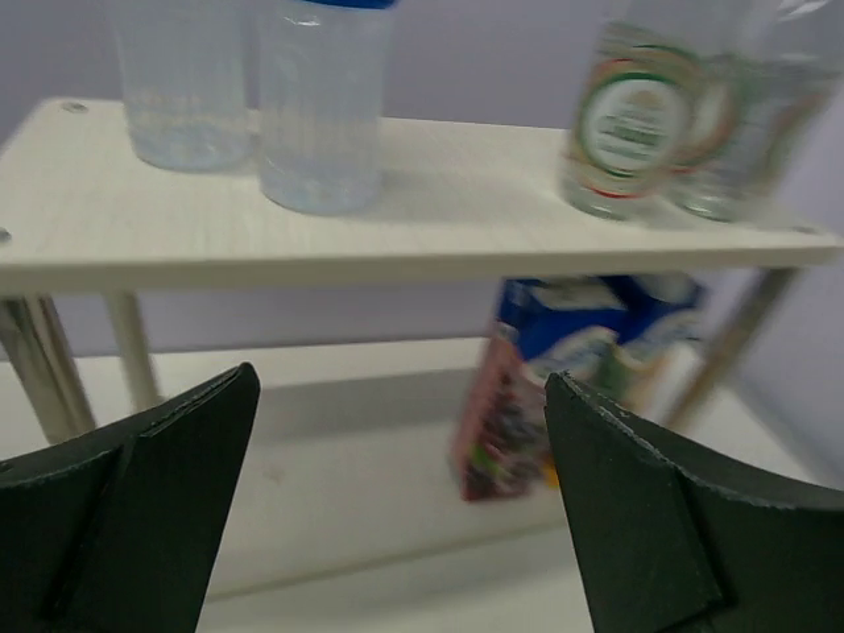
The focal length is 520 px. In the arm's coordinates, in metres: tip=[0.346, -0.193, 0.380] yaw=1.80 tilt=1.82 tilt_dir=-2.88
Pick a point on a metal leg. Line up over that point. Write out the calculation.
Metal leg: at (33, 339)
Going straight down, the gripper lands at: (391, 427)
Gap right in the image ≈ -0.156 m
Gap up in the image ≈ 0.063 m
Image right, in the arm's axes = (cos(yaw), sin(yaw)) = (cos(1.80), sin(1.80)) = (-0.227, 0.974)
Image up, in the arm's axes = (-sin(yaw), cos(yaw)) = (-0.974, -0.227)
Move = gap right × image right + gap up × image up = -0.156 × (-0.227, 0.974) + 0.063 × (-0.974, -0.227) = (-0.026, -0.166) m
Goal = tip + move = (0.346, -0.193) + (-0.026, -0.166) = (0.320, -0.359) m
Distance to move = √((-0.026)² + (-0.166)²) = 0.168 m
Lined up to begin with (within 0.02 m)? 0.168 ≥ 0.02, so no
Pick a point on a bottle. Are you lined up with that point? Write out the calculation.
Bottle: at (180, 46)
Going straight down, the gripper lands at: (391, 427)
Gap right in the image ≈ -0.114 m
Gap up in the image ≈ 0.152 m
Image right, in the arm's axes = (cos(yaw), sin(yaw)) = (cos(1.80), sin(1.80)) = (-0.227, 0.974)
Image up, in the arm's axes = (-sin(yaw), cos(yaw)) = (-0.974, -0.227)
Move = gap right × image right + gap up × image up = -0.114 × (-0.227, 0.974) + 0.152 × (-0.974, -0.227) = (-0.122, -0.146) m
Goal = tip + move = (0.346, -0.193) + (-0.122, -0.146) = (0.224, -0.339) m
Distance to move = √((-0.122)² + (-0.146)²) = 0.190 m
Lined up (within 0.02 m)? 0.190 ≥ 0.02, so no
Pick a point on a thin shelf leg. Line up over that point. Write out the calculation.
Thin shelf leg: at (124, 309)
Going straight down, the gripper lands at: (391, 427)
Gap right in the image ≈ -0.205 m
Gap up in the image ≈ 0.217 m
Image right, in the arm's axes = (cos(yaw), sin(yaw)) = (cos(1.80), sin(1.80)) = (-0.227, 0.974)
Image up, in the arm's axes = (-sin(yaw), cos(yaw)) = (-0.974, -0.227)
Move = gap right × image right + gap up × image up = -0.205 × (-0.227, 0.974) + 0.217 × (-0.974, -0.227) = (-0.165, -0.249) m
Goal = tip + move = (0.346, -0.193) + (-0.165, -0.249) = (0.181, -0.442) m
Distance to move = √((-0.165)² + (-0.249)²) = 0.299 m
Lined up to begin with (within 0.02 m)? 0.299 ≥ 0.02, so no
